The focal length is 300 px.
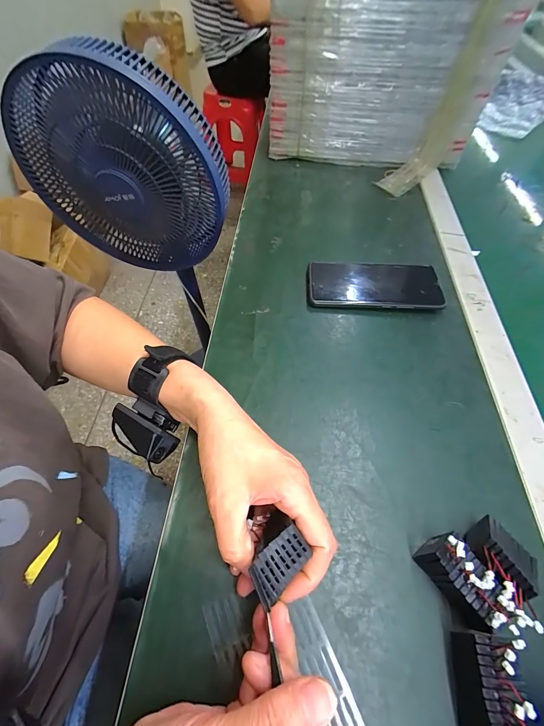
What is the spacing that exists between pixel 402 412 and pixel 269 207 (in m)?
0.373

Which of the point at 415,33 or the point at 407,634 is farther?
the point at 415,33

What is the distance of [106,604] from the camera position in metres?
0.323

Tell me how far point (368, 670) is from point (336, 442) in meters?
0.152

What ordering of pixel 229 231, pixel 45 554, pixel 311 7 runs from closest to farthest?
pixel 45 554, pixel 311 7, pixel 229 231

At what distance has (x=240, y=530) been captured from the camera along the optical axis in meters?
0.197

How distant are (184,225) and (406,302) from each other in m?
0.374

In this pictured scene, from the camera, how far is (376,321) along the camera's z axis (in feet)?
1.188

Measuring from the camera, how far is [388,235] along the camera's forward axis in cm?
45.2

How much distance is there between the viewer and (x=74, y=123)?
1.281ft

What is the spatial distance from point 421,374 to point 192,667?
30.6cm

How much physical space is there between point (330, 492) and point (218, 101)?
5.555 ft

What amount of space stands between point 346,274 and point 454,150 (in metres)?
0.357

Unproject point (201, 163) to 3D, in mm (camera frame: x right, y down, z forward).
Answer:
(-95, -267, 408)

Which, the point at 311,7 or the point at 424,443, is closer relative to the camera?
the point at 424,443

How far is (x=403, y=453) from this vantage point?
27.8 centimetres

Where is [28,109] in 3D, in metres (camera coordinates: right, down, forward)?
(-0.309, -0.321, 0.387)

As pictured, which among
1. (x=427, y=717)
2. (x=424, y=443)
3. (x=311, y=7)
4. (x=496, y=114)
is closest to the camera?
(x=427, y=717)

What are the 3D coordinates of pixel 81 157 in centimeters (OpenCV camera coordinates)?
(-26.4, -28.5, 42.3)

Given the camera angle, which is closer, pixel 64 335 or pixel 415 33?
pixel 64 335

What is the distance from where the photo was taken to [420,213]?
1.582ft

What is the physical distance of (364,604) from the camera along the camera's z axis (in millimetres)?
219

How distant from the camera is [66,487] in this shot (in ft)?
0.894
